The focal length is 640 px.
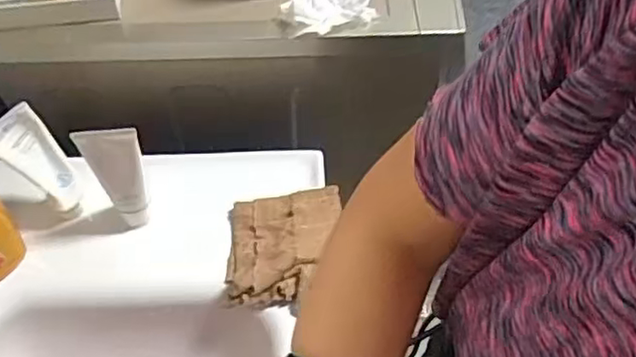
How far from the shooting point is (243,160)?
756 mm

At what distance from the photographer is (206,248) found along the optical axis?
2.554 feet

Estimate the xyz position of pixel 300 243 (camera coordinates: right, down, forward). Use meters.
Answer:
(-0.019, 0.069, 0.676)

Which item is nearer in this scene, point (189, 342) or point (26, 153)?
point (26, 153)

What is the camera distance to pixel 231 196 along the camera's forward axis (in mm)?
769

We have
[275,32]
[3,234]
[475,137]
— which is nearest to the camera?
[475,137]

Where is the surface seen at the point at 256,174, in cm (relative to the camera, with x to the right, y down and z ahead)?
(-7.5, -0.5, 76.2)

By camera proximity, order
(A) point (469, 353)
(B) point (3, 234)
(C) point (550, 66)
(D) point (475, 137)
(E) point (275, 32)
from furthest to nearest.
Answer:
(E) point (275, 32) > (B) point (3, 234) > (A) point (469, 353) > (D) point (475, 137) > (C) point (550, 66)

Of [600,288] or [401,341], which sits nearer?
[600,288]

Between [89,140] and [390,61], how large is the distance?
1.147ft

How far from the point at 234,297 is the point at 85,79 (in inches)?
12.24

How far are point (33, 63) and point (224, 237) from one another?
0.973ft

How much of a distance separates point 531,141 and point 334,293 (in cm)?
15.8

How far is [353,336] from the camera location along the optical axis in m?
0.390

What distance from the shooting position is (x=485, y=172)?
12.83 inches

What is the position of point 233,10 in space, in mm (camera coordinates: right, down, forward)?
(-97, -190, 719)

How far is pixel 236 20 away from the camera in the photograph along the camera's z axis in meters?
0.713

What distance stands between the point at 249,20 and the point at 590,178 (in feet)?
1.651

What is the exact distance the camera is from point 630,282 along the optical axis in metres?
0.261

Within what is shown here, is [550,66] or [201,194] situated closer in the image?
[550,66]

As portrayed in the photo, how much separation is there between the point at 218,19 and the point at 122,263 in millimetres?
308

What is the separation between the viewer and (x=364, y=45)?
714 mm

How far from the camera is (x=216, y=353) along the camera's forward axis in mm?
718
